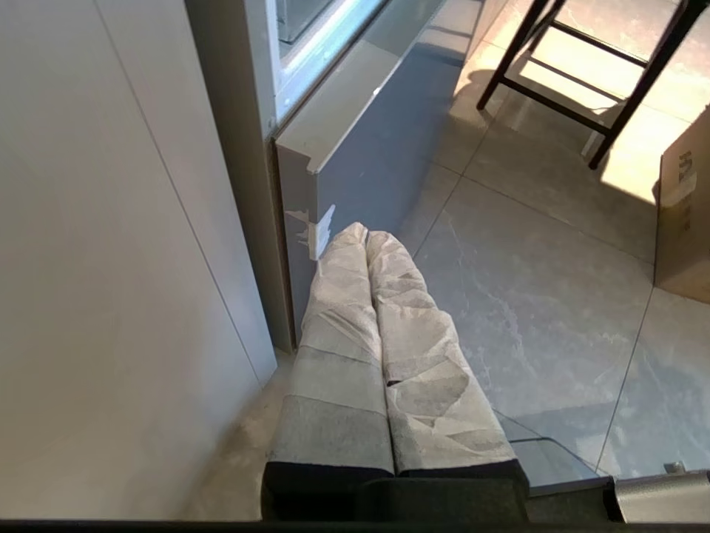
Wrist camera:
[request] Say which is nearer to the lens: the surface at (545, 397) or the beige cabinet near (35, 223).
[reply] the beige cabinet near (35, 223)
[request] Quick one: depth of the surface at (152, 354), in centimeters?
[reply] around 51.2 cm
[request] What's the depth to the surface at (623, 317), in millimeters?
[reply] around 1304 mm
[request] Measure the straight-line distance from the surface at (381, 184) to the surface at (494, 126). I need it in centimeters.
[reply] around 91.6 cm
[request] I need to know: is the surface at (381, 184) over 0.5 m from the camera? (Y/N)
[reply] Y
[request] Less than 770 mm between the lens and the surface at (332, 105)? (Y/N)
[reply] Y
